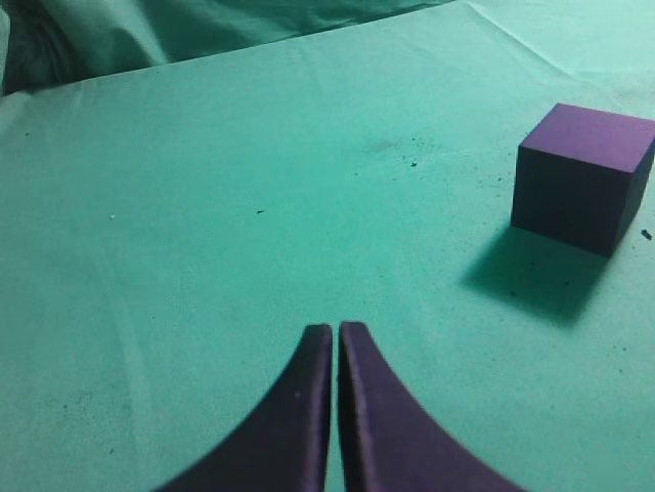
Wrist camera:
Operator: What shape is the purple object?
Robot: A cube.
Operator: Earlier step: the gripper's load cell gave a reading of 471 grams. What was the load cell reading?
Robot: 471 grams.
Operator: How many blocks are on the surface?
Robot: There is one block on the surface.
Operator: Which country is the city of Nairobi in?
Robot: Kenya.
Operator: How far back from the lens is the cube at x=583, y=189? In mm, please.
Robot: 286 mm
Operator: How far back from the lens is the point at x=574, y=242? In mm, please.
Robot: 310 mm
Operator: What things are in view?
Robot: A purple cube on a green surface and the dark gripper jaws are in view.
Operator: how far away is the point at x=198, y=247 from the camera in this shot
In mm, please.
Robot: 376 mm
